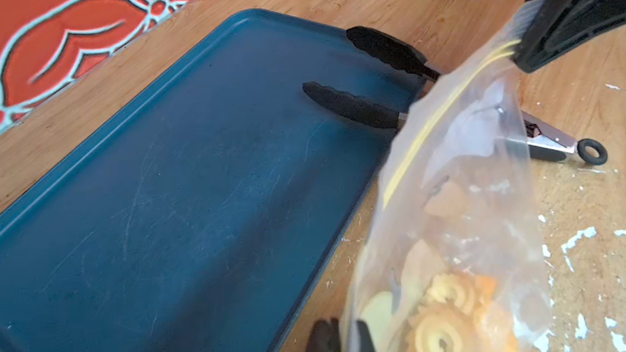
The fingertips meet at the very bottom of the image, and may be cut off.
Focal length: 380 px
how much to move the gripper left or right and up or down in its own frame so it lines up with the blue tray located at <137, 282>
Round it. It's 15 cm to the left and 14 cm down in the gripper's frame.
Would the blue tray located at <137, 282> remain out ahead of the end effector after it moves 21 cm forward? no
